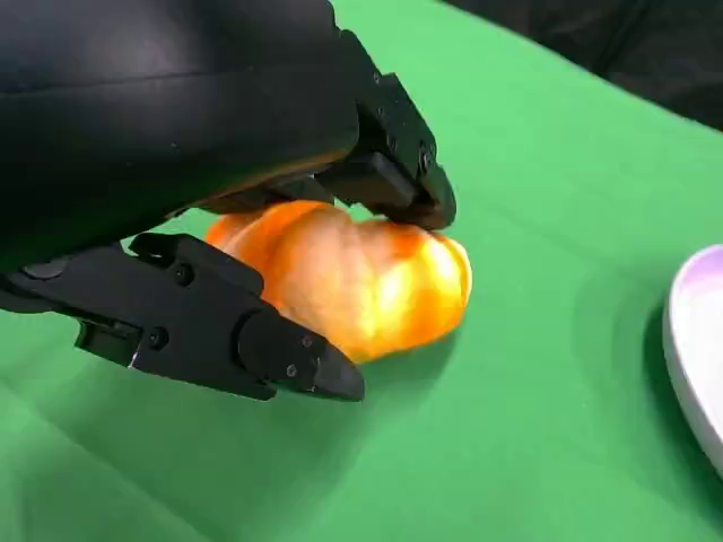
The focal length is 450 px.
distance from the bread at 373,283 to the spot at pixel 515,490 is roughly 4 inches
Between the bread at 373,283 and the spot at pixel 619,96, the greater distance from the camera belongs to the spot at pixel 619,96.
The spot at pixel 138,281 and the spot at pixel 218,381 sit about 1 inch from each other.
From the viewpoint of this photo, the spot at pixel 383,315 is 6 inches away.
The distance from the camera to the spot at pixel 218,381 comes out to 4 inches.
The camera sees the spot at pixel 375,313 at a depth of 6 inches.
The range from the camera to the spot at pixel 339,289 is 5 inches.
